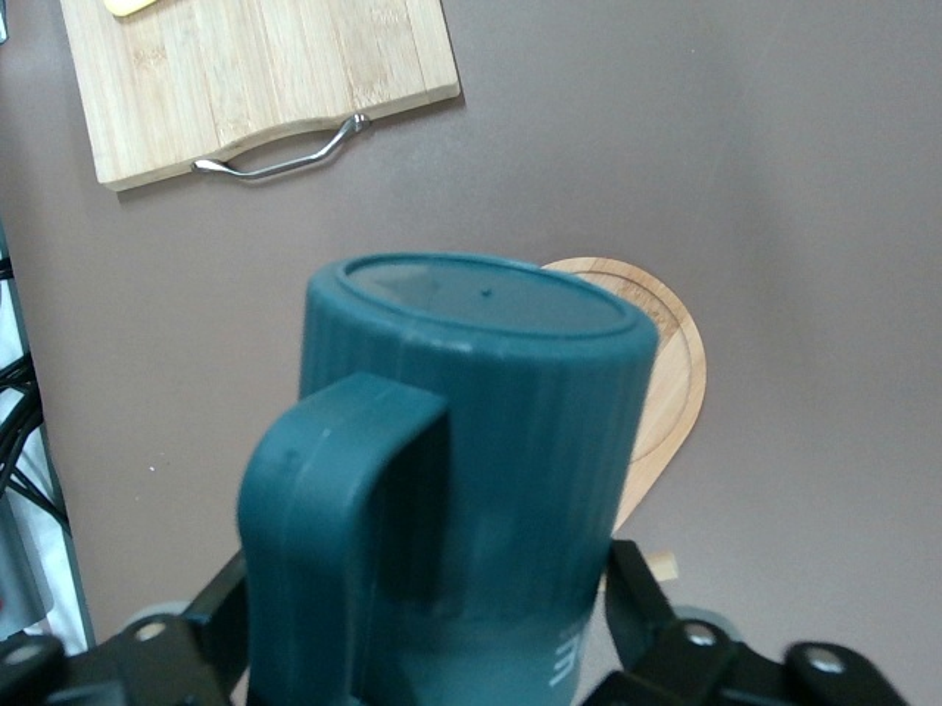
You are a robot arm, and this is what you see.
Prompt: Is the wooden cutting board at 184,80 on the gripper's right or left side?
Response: left

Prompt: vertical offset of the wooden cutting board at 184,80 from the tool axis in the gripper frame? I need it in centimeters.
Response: up by 22.2

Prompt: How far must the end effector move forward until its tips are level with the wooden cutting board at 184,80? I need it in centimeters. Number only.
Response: 21.5

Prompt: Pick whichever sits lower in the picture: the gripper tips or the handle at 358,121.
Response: the gripper tips

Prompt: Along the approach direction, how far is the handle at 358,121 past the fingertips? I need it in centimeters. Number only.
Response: 20.9

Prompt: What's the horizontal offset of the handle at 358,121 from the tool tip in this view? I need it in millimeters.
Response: left by 63

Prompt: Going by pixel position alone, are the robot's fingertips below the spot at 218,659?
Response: no

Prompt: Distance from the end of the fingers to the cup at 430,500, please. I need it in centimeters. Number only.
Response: 7.2

